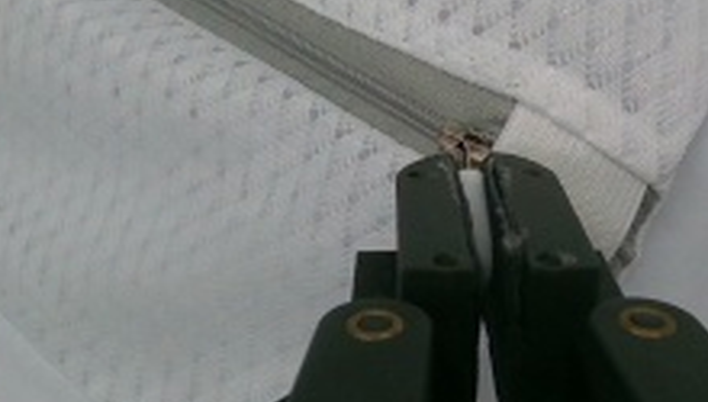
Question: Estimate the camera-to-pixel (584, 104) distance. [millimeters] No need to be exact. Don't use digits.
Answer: One hundred sixteen millimetres.

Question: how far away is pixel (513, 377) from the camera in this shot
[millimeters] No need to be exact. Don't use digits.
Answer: Eighty millimetres.

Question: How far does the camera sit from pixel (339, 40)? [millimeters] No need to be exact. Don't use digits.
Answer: One hundred fifty-four millimetres.

